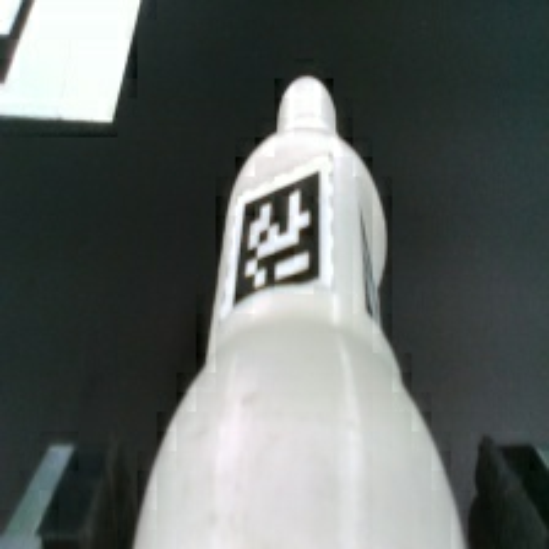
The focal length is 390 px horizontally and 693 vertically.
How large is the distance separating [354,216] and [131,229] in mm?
88

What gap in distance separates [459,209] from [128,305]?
4.75 inches

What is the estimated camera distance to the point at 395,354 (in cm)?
12.5

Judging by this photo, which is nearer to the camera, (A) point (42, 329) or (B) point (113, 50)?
(A) point (42, 329)

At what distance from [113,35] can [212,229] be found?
0.266 ft

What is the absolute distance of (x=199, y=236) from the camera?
0.140 m

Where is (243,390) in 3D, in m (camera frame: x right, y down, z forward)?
(-0.005, 0.011, 0.060)

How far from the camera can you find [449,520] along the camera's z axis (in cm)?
6.2

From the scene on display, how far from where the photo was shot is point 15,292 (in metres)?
0.131

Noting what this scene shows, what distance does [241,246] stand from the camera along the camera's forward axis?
91 millimetres

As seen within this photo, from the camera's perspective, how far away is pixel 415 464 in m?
0.060

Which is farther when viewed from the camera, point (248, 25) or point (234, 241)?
point (248, 25)

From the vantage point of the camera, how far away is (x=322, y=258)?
8.0cm

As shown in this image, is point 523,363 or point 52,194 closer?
point 523,363

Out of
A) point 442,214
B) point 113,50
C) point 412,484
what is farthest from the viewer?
point 113,50

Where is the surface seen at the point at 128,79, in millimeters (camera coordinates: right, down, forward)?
(-64, -46, 167)

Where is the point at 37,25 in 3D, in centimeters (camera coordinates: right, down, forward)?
(-11.1, -6.4, 17.9)

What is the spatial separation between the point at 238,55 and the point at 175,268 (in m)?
0.069

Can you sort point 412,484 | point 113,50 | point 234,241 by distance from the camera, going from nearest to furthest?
point 412,484 < point 234,241 < point 113,50

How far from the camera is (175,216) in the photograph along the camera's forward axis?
0.143 meters

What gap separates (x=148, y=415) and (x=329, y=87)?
0.346 ft

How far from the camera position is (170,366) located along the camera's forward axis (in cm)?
12.3
